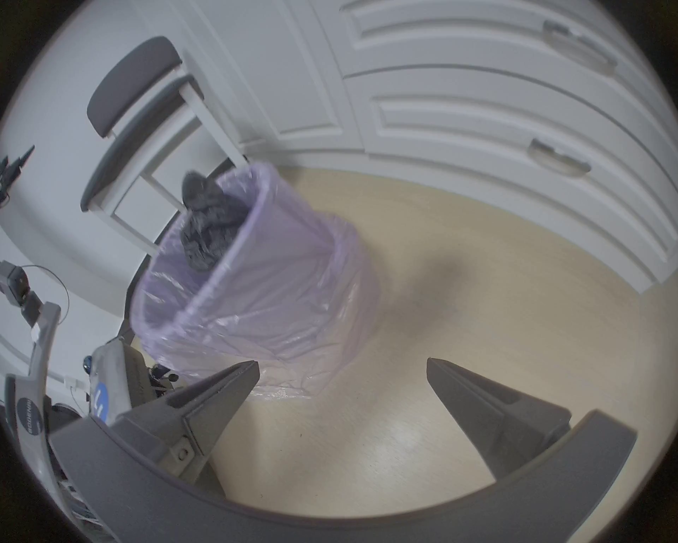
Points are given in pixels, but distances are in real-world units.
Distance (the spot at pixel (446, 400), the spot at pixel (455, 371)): 1.6 centimeters
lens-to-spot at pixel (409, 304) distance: 28.8 centimeters
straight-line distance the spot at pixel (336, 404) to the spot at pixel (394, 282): 22.6 centimeters
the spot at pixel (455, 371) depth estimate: 6.8 centimeters
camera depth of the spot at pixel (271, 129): 52.4 centimeters
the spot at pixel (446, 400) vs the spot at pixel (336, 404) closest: the spot at pixel (446, 400)
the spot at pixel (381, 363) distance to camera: 26.0 centimeters
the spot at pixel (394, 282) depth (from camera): 31.5 centimeters
